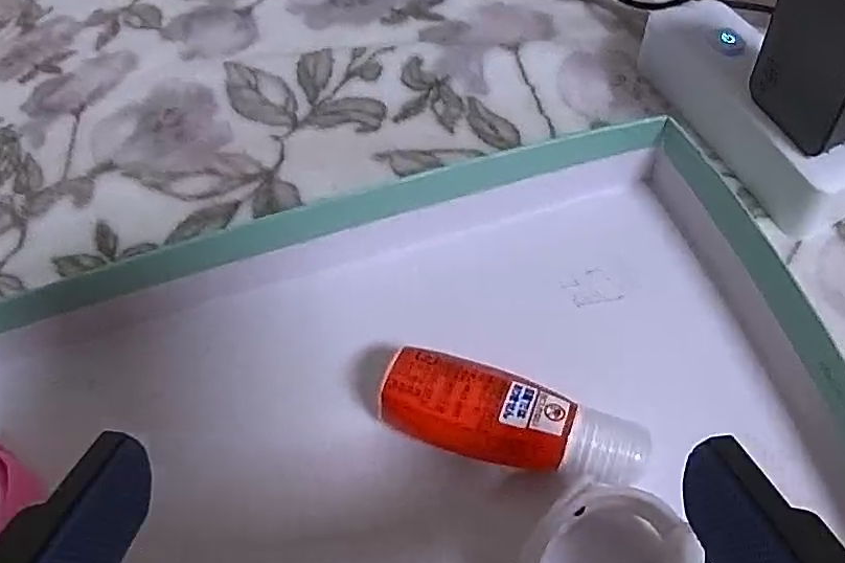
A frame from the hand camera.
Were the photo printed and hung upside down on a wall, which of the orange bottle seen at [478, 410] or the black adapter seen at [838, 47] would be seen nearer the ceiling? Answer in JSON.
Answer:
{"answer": "the orange bottle"}
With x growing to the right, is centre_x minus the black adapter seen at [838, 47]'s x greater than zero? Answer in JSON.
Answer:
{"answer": "no"}
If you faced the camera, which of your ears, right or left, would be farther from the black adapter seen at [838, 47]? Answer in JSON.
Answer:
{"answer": "right"}
